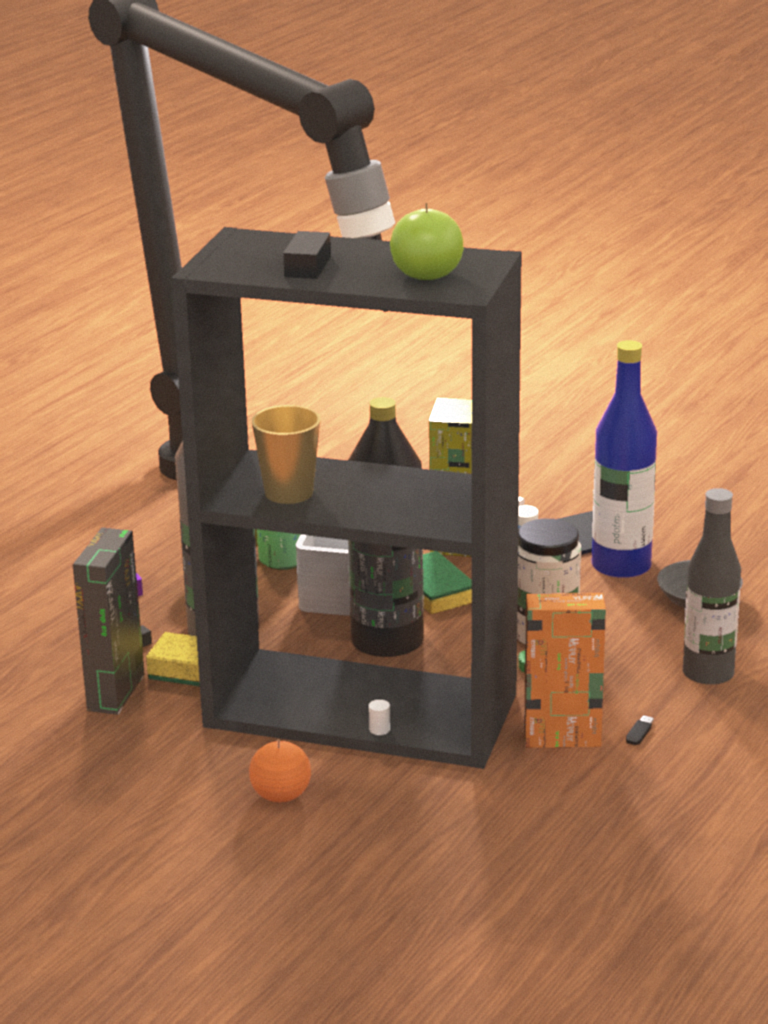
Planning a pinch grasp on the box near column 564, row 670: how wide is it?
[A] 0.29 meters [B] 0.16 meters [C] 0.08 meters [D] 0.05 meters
C
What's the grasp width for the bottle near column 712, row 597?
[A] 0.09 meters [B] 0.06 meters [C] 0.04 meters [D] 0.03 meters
B
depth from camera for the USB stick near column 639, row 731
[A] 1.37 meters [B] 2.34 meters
B
